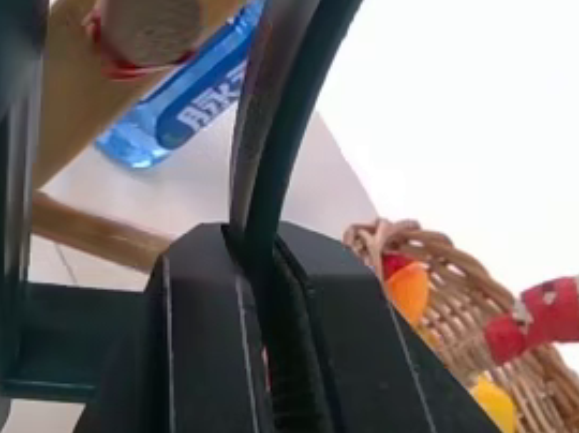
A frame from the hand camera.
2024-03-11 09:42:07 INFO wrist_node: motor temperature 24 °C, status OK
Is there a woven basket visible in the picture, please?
Yes, there is.
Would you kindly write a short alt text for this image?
A dark gripper seen close up, with a woven basket and a shiny blue packet nearby.
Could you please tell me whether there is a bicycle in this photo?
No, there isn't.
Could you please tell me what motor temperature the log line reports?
24 °C
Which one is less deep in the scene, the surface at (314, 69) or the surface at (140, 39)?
the surface at (314, 69)
